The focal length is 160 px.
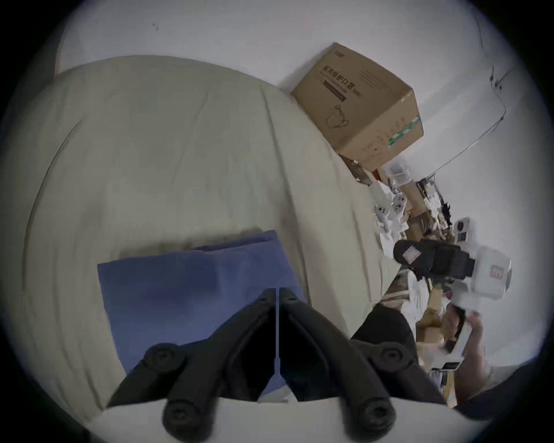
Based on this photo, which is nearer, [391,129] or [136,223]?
[136,223]

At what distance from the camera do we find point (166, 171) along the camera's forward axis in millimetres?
208

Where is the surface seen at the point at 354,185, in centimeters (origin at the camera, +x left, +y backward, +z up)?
(-31.7, -61.8, 15.1)

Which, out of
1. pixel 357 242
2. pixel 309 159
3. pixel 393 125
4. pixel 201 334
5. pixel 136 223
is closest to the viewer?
pixel 201 334

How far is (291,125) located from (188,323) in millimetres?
634

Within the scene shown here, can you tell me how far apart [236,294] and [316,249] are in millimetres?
197

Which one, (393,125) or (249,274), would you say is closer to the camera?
(249,274)

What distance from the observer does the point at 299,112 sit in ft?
2.323

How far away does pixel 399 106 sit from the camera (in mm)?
458

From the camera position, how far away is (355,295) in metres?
0.320

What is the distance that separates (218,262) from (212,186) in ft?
0.440

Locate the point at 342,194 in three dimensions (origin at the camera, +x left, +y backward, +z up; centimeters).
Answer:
(-21.2, -50.0, 8.9)

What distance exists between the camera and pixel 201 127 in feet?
0.948

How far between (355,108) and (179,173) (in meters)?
0.783

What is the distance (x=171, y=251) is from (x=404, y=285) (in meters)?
1.101

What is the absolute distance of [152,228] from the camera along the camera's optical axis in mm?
167

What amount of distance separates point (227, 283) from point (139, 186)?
18.2 cm

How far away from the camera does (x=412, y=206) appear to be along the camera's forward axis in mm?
1255

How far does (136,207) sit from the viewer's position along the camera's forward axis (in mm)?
163

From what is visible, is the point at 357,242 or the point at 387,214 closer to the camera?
the point at 357,242

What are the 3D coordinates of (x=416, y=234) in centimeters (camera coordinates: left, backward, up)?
(-128.0, -116.0, -11.3)

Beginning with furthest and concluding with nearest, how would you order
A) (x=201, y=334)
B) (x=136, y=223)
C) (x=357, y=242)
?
1. (x=357, y=242)
2. (x=136, y=223)
3. (x=201, y=334)

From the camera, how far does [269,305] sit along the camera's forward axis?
0.085 metres
